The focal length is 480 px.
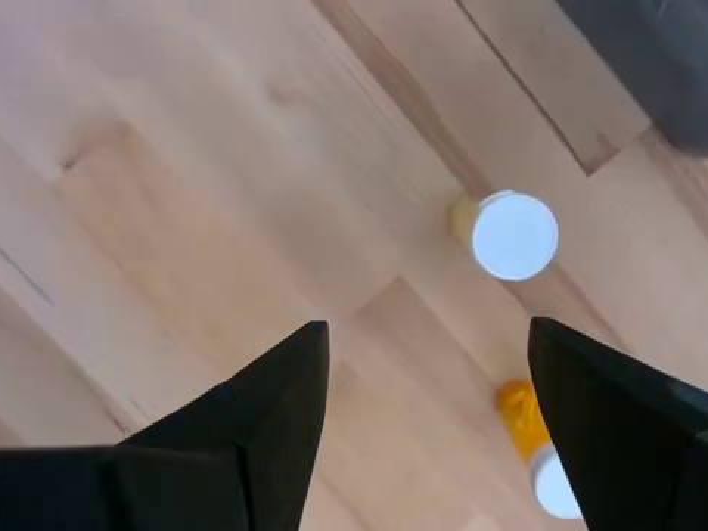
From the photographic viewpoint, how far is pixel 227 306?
215mm

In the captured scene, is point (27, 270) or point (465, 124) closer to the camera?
point (465, 124)

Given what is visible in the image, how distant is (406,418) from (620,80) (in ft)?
0.561

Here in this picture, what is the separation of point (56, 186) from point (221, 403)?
0.186 metres

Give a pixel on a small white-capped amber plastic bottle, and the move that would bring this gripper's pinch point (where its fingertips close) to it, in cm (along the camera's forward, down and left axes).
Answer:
(515,236), offset (3.1, -2.6, -2.8)

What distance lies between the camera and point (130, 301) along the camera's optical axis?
21.8 centimetres

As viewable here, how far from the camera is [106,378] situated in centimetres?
22.5

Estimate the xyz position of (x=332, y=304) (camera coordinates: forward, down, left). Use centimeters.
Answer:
(21.1, 1.7, 0.9)

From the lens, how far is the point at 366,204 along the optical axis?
0.203 meters

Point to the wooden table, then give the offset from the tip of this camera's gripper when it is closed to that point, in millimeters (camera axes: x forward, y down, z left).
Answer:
(146, 191), offset (101, -49, 106)

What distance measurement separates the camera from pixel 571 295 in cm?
20.3

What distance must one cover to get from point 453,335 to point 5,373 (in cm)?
20.2

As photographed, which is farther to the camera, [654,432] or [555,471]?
[555,471]

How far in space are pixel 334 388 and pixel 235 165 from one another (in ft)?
0.347

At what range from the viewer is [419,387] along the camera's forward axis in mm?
215

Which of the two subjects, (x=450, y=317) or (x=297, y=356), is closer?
(x=297, y=356)

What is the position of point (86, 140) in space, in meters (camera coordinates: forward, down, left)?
(0.208, -0.052, 0.111)

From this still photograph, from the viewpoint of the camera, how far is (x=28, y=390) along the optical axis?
22.8 cm

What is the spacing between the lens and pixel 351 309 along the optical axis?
0.211 m
